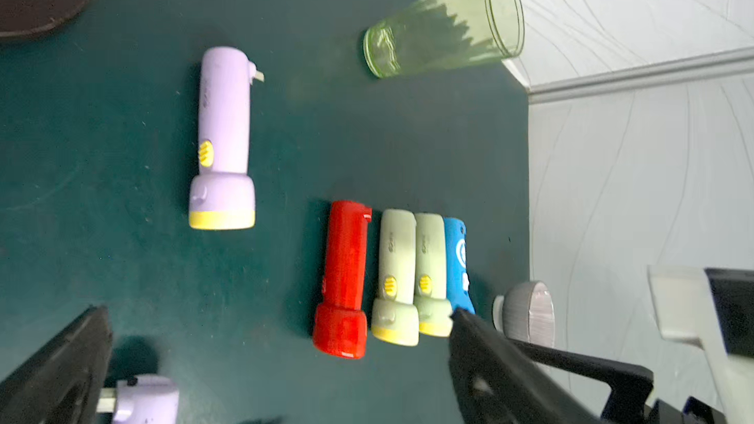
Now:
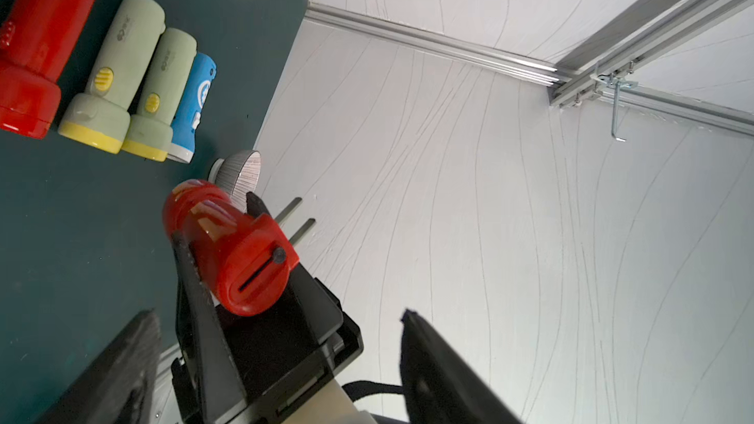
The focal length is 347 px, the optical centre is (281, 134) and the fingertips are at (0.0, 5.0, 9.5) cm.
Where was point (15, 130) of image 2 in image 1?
[350, 356]
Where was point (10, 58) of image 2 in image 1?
[331, 302]
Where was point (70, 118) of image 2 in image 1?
[377, 323]
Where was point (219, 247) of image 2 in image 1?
out of view
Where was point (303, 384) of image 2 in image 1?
out of view
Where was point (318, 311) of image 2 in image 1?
out of view
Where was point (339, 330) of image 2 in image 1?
out of view
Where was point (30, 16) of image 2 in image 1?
[335, 272]
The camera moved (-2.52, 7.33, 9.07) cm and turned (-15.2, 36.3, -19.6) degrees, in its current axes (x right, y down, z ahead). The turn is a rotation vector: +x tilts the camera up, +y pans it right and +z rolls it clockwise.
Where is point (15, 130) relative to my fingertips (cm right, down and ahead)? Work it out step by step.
In image 1: (350, 356)
Lens distortion: small, but non-square pixels can throw off triangulation
Estimated depth ≈ 19.4 cm
Right of the camera = (x − centre x) × depth / focal length = (15 − 281) × 19.4 / 347 = -14.9 cm
Down from the camera = (y − centre y) × depth / focal length = (130 − 134) × 19.4 / 347 = -0.2 cm
From the fingertips = (right, down, depth) − fingertips = (-14.9, -0.2, 19.4) − (0.0, 5.0, 9.5) = (-14.9, -5.2, 9.9) cm
Between the fingers? no
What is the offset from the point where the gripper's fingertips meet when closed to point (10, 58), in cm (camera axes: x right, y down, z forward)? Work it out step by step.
In image 1: (331, 302)
Lens distortion: small, but non-square pixels can throw off triangulation
Estimated depth ≈ 19.3 cm
Right of the camera ≈ -15.1 cm
Down from the camera ≈ -4.0 cm
From the fingertips = (right, down, depth) − fingertips = (-15.1, -4.0, 19.3) − (0.0, 5.0, 9.5) = (-15.1, -9.0, 9.8) cm
Between the fingers? no
